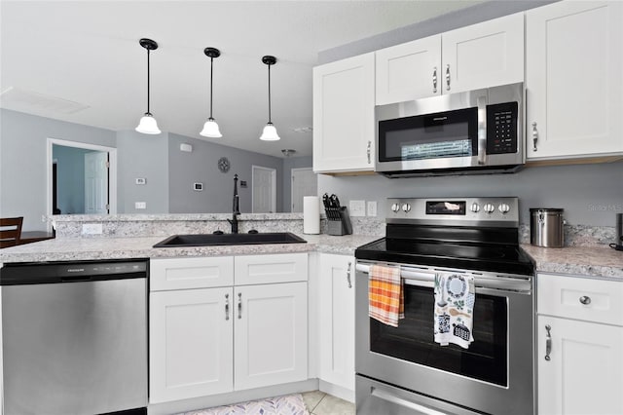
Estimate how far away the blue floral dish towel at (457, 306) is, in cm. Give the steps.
Edges: (455, 272), (455, 345)
Actual size: about 32.2 cm
Size in the image = 345 - 272 = 73 px
Focal length: about 290 px
Depth = focal length * actual size / size in the image = 290 * 32.2 / 73 = 127.9 cm
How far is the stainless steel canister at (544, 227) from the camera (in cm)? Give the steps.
Edges: (547, 207), (547, 247)
Actual size: about 21.3 cm
Size in the image = 247 - 207 = 40 px
Depth = focal length * actual size / size in the image = 290 * 21.3 / 40 = 154.4 cm
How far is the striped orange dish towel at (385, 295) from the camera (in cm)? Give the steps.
Edges: (386, 265), (386, 325)
Actual size: about 29.6 cm
Size in the image = 325 - 265 = 60 px
Depth = focal length * actual size / size in the image = 290 * 29.6 / 60 = 143.1 cm
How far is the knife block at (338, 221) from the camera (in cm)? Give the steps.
Edges: (340, 206), (340, 235)
Actual size: about 21.7 cm
Size in the image = 235 - 206 = 29 px
Depth = focal length * actual size / size in the image = 290 * 21.7 / 29 = 217.0 cm
